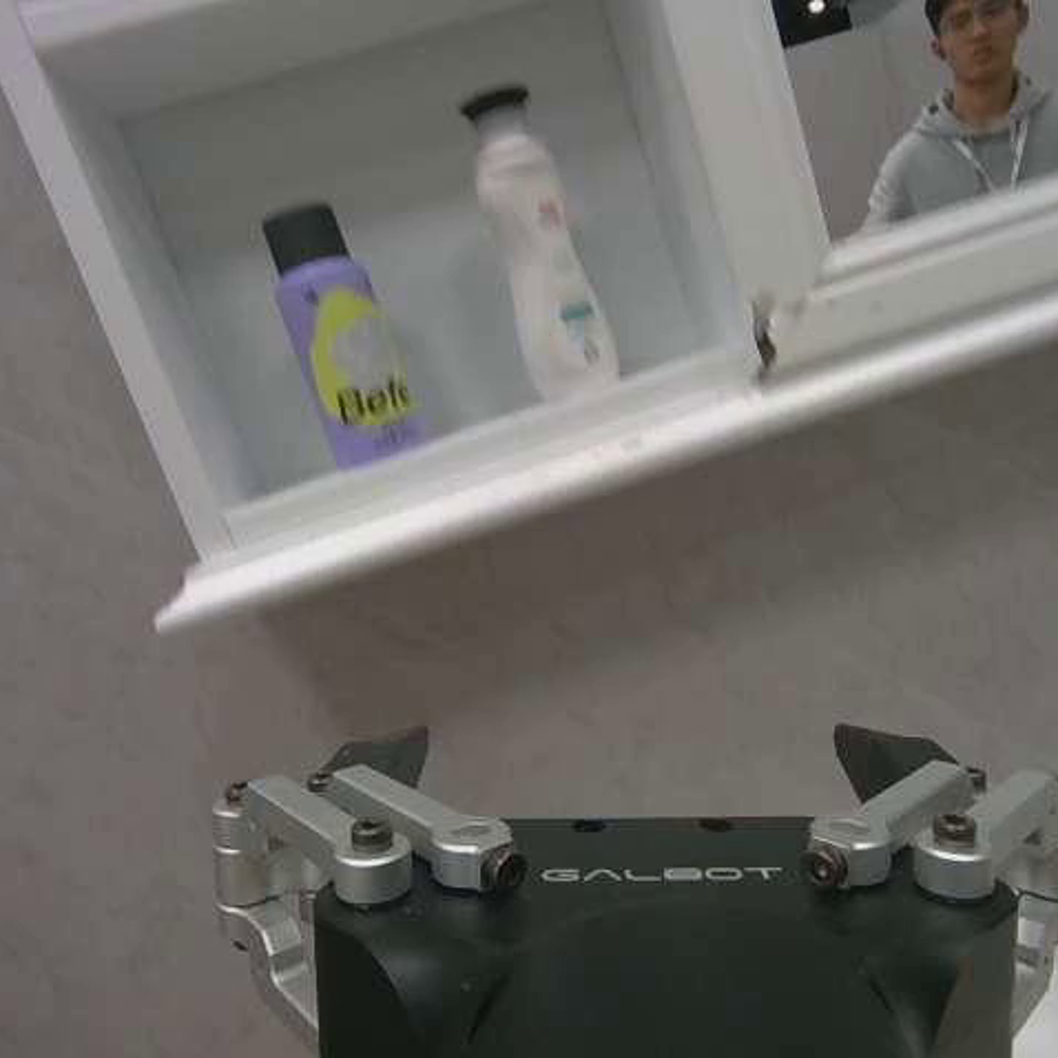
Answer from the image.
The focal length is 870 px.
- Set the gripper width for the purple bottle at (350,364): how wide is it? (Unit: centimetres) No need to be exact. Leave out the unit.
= 4
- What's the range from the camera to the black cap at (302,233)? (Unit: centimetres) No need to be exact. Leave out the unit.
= 33
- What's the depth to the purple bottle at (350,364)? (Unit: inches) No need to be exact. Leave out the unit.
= 14
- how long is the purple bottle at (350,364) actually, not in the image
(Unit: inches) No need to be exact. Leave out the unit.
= 4
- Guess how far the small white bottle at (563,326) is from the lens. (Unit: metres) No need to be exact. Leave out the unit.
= 0.36
